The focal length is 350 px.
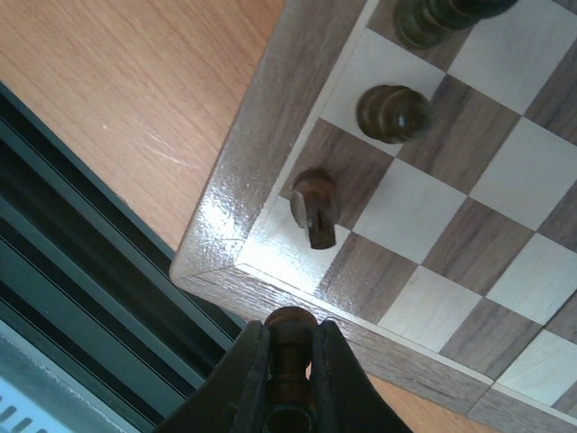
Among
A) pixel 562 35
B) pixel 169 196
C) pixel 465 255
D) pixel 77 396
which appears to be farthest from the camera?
pixel 77 396

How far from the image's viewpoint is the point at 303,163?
0.405ft

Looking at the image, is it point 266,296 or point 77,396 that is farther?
point 77,396

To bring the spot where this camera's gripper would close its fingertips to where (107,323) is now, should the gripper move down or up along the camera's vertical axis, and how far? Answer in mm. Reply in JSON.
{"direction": "down", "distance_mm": 21}

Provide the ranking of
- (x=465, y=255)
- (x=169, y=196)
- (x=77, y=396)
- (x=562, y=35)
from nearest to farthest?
(x=562, y=35) → (x=465, y=255) → (x=169, y=196) → (x=77, y=396)

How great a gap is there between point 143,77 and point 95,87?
0.069 feet

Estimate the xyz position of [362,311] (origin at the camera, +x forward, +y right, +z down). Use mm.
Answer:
(141, 30, 38)

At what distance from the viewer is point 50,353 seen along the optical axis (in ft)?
0.610

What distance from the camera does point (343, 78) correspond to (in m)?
0.114

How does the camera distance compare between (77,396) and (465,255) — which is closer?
(465,255)

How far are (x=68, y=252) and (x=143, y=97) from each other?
3.43 inches

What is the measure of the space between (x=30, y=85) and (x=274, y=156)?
0.107m

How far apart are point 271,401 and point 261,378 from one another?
0.034 ft

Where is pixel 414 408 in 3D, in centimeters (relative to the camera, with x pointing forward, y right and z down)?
(18.4, 6.6, 10.1)

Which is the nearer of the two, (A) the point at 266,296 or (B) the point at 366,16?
(B) the point at 366,16

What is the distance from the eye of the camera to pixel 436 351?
146 millimetres

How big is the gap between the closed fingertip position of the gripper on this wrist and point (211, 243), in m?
0.055

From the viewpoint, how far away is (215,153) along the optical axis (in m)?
0.148

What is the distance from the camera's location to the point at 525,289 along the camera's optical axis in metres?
0.135

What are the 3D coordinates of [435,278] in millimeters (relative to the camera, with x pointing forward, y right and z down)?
(135, 56, 24)

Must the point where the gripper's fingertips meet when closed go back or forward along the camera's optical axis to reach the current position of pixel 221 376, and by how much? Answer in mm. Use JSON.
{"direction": "back", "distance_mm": 31}

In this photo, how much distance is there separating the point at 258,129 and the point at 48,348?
0.547 ft

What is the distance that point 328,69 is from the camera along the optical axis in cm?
11.4

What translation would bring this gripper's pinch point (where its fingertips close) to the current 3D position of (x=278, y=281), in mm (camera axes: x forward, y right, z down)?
(43, -5, -8)

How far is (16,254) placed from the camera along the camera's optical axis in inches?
6.65

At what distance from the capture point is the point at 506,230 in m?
0.128
